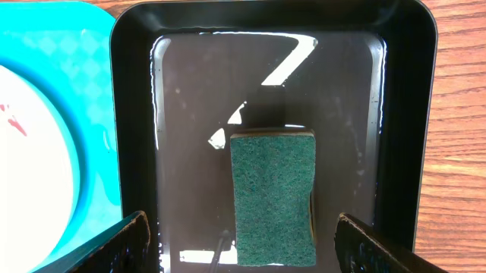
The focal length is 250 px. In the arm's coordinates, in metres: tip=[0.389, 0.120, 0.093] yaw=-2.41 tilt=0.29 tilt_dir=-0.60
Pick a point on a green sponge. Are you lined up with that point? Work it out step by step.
Green sponge: pixel (272, 155)
Where the gripper would land: (248, 174)
Gap right in the picture ≈ 0.015 m
Gap up in the picture ≈ 0.012 m
Picture right, in the arm's axes = (cos(yaw), sin(yaw)) = (cos(-2.41), sin(-2.41)) = (-0.744, -0.668)
Picture up, in the arm's axes = (-sin(yaw), cos(yaw)) = (0.668, -0.744)
Move = gap right × picture right + gap up × picture up = 0.015 × (-0.744, -0.668) + 0.012 × (0.668, -0.744) = (-0.003, -0.019) m
Target = tip + move = (0.389, 0.120) + (-0.003, -0.019) = (0.386, 0.101) m
Distance to move = √((-0.003)² + (-0.019)²) = 0.019 m
Lined up (within 0.02 m)? 0.019 < 0.02, so yes
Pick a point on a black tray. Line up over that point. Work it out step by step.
Black tray: pixel (397, 21)
Where the gripper would land: (248, 174)
Gap right in the picture ≈ 0.088 m
Gap up in the picture ≈ 0.095 m
Picture right, in the arm's axes = (cos(yaw), sin(yaw)) = (cos(-2.41), sin(-2.41)) = (-0.744, -0.668)
Picture up, in the arm's axes = (-sin(yaw), cos(yaw)) = (0.668, -0.744)
Move = gap right × picture right + gap up × picture up = 0.088 × (-0.744, -0.668) + 0.095 × (0.668, -0.744) = (-0.002, -0.129) m
Target = tip + move = (0.389, 0.120) + (-0.002, -0.129) = (0.387, -0.009) m
Distance to move = √((-0.002)² + (-0.129)²) = 0.129 m
Lined up before moving (within 0.02 m)? 0.129 ≥ 0.02, so no
